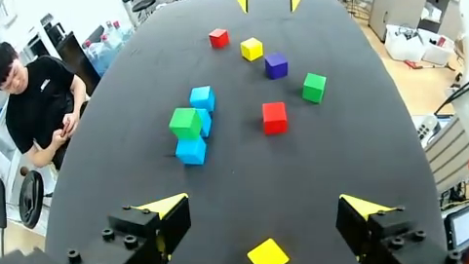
Looking at the picture, what's the actual width of the red cube at (x=274, y=111)? Measure in inches. Answer: 1.2
Which is at a greater distance from the camera, the yellow cube at (x=267, y=257) or the green cube at (x=315, y=82)? Answer: green cube
Which of the purple cube at (x=276, y=64) and the red cube at (x=274, y=111) is at the greater distance from the camera? Answer: purple cube
